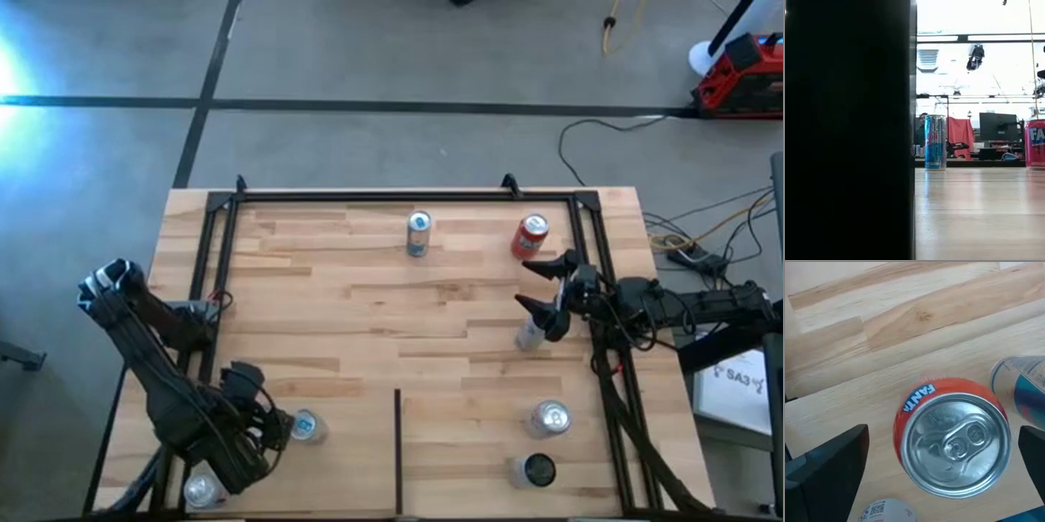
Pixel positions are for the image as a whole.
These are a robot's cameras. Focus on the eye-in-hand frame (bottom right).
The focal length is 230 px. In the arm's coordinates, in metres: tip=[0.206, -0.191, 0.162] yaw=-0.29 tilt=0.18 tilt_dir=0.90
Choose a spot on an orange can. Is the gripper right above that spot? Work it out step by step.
Orange can: pixel (952, 442)
Spot straight below the gripper: (944, 432)
Error right in the picture ≈ 0.005 m
Error up in the picture ≈ -0.005 m
Picture right, in the arm's axes = (cos(yaw), sin(yaw)) = (cos(-0.29), sin(-0.29)) = (0.958, -0.286)
Picture up, in the arm's axes = (-sin(yaw), cos(yaw)) = (0.286, 0.958)
Move = error right * picture right + error up * picture up = 0.005 * (0.958, -0.286) + (-0.005) * (0.286, 0.958) = (0.003, -0.006) m
Goal = tip + move = (0.206, -0.191) + (0.003, -0.006) = (0.209, -0.197) m
Length of the move = sqrt(0.003^2 + (-0.006)^2) = 0.007 m
Lined up (within 0.02 m)? 0.007 < 0.02, so yes
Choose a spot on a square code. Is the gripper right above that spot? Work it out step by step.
Square code: pixel (879, 510)
Spot straight below the gripper: (944, 432)
Error right in the picture ≈ -0.046 m
Error up in the picture ≈ -0.114 m
Picture right, in the arm's axes = (cos(yaw), sin(yaw)) = (cos(-0.29), sin(-0.29)) = (0.958, -0.286)
Picture up, in the arm's axes = (-sin(yaw), cos(yaw)) = (0.286, 0.958)
Move = error right * picture right + error up * picture up = -0.046 * (0.958, -0.286) + (-0.114) * (0.286, 0.958) = (-0.077, -0.096) m
Goal = tip + move = (0.206, -0.191) + (-0.077, -0.096) = (0.129, -0.287) m
Length of the move = sqrt((-0.077)^2 + (-0.096)^2) = 0.123 m
Lined up (within 0.02 m)? 0.123 >= 0.02, so no
